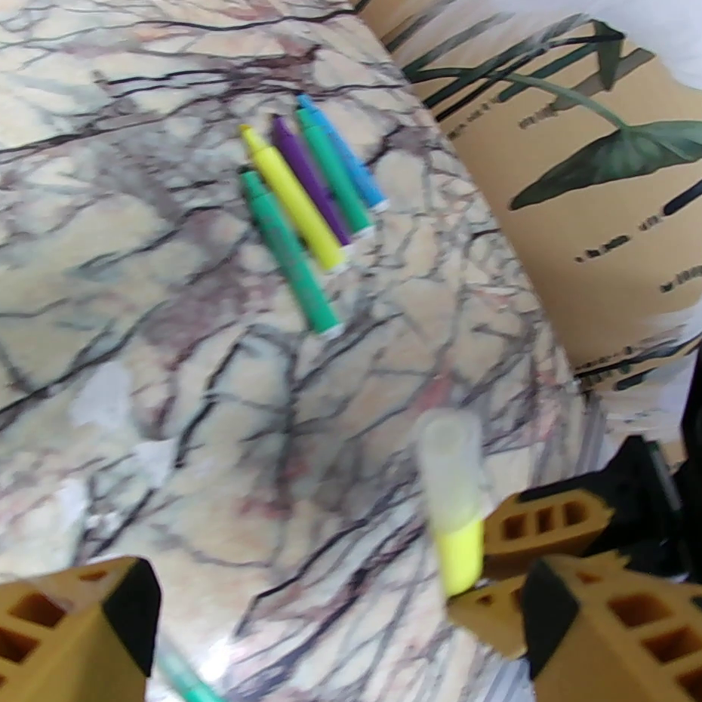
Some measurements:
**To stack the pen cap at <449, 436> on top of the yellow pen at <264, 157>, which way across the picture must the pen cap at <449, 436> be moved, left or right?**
left

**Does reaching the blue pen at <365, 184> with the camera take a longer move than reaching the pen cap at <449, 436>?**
yes

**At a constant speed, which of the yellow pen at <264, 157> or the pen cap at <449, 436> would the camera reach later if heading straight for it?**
the yellow pen

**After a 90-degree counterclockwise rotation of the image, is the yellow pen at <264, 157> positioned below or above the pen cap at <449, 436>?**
below

